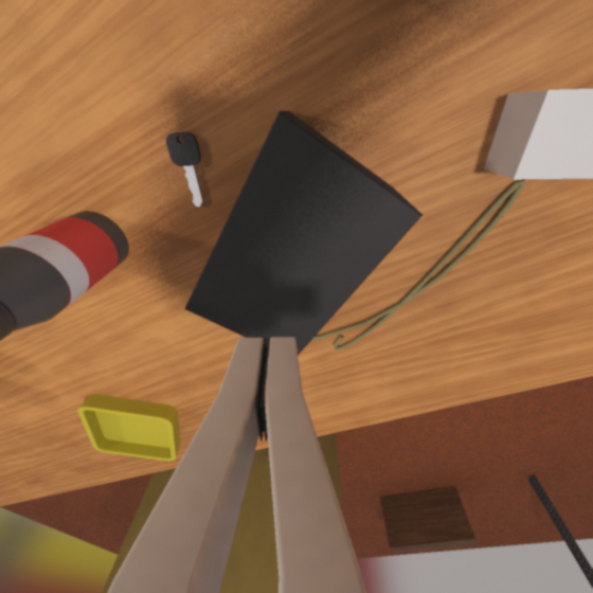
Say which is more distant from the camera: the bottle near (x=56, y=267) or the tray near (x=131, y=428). tray
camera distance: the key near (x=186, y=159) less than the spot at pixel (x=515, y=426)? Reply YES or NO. YES
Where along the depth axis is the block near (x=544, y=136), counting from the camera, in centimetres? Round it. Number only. 13
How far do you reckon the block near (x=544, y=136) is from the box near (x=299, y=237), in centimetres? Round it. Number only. 13
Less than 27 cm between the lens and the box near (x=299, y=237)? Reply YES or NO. YES
